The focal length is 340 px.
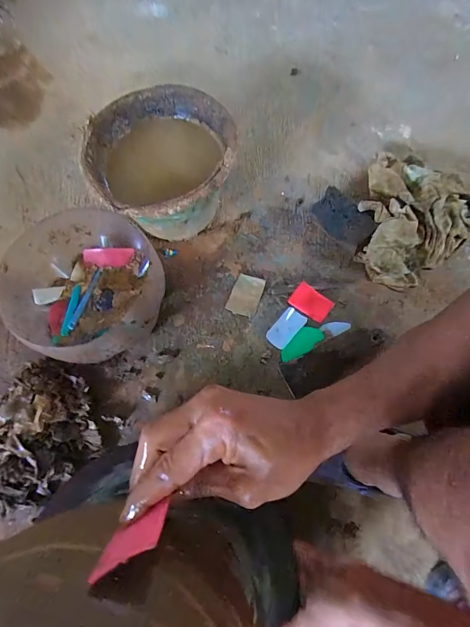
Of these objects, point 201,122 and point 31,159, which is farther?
point 31,159

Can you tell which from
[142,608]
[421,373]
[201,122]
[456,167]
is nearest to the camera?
[142,608]

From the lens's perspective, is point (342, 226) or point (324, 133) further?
point (324, 133)

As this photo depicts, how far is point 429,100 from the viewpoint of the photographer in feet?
2.682

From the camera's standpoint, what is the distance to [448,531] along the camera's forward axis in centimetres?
16.1

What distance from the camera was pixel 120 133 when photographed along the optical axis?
61.8 centimetres

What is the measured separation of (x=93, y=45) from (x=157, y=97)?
1.868ft

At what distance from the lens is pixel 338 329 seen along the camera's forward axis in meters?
0.594

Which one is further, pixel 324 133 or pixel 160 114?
pixel 324 133

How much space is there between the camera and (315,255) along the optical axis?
2.128 ft

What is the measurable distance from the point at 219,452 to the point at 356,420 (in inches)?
4.29

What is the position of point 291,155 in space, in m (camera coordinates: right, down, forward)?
(0.129, -0.360, 0.770)

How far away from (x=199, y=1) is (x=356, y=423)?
130.5cm

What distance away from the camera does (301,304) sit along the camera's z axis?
24.21 inches

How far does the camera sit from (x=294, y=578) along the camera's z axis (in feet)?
1.362

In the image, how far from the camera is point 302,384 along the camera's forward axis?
1.882 feet

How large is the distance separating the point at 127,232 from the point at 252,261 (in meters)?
0.238

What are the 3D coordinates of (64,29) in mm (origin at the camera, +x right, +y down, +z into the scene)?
(-492, -816, 975)

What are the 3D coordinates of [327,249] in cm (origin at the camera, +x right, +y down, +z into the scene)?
(17.8, -12.3, 65.3)

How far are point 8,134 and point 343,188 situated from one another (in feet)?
2.612

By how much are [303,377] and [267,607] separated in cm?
30.6

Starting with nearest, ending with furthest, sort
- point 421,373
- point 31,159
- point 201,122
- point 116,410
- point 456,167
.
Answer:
point 421,373, point 116,410, point 201,122, point 456,167, point 31,159

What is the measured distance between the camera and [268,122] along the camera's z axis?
29.66 inches
